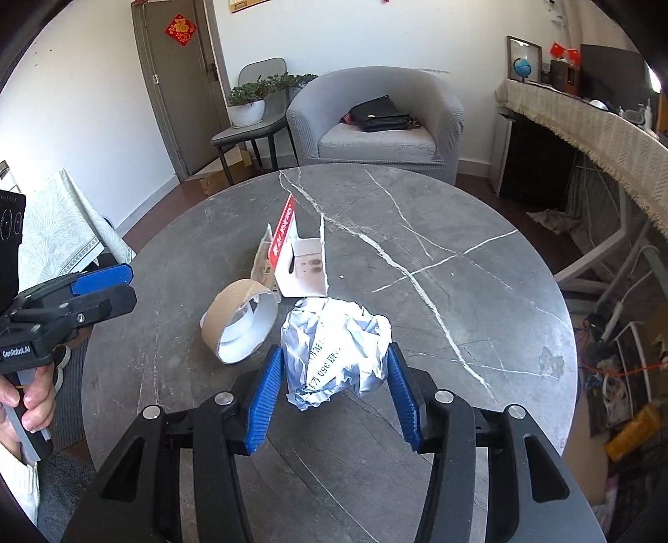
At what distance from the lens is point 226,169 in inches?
51.82

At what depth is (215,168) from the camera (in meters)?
2.06

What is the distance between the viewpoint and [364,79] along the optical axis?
3.464 ft

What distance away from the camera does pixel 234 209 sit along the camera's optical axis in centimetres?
30.8

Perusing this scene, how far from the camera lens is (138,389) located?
0.15 meters

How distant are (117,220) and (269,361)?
2240mm

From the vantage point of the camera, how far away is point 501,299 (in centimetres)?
16.7

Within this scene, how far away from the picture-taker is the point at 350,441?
0.392 feet

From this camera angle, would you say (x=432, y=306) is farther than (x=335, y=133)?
No

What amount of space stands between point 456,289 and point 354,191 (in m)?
0.18

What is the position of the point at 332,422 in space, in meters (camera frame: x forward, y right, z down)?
(0.128, -0.001, 0.079)

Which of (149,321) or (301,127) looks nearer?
(149,321)

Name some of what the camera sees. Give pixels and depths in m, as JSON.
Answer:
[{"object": "round grey marble table", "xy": [479, 233], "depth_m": 0.221}, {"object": "black bag", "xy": [378, 112], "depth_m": 1.027}, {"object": "crumpled paper ball", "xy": [334, 346], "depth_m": 0.106}, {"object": "torn white card box", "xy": [302, 260], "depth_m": 0.215}, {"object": "potted plant", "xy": [250, 100], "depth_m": 0.996}]

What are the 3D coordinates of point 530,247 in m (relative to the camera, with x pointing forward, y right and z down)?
(0.200, 0.197, -0.034)

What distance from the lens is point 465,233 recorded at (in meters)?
0.22

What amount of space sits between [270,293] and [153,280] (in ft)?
0.58

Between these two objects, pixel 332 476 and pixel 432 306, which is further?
pixel 432 306

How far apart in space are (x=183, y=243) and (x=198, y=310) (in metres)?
0.12
